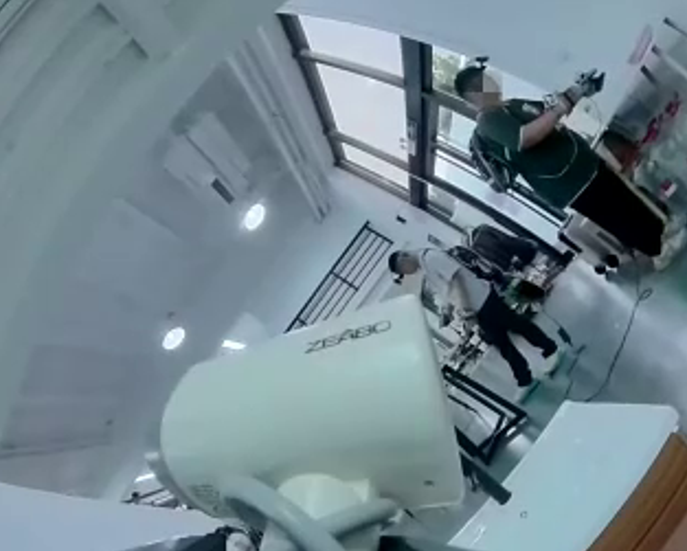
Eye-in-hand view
(1) What's nearer the camera in this picture, the surface at [214, 253] or the surface at [16, 527]?
Solution: The surface at [16, 527] is closer to the camera.
(2) Is the distance from the camera to the surface at [86, 126] smaller than the distance from the camera to the surface at [51, 486]? True or false?
Solution: True
(3) Seen from the camera, which is farther off, the surface at [104, 541] or the surface at [115, 257]?
Solution: The surface at [115, 257] sits farther back.
(4) Measure how far the surface at [214, 253] and the surface at [16, 527] are from each other. Give it in feet.
Solution: It comes to 18.1 ft.
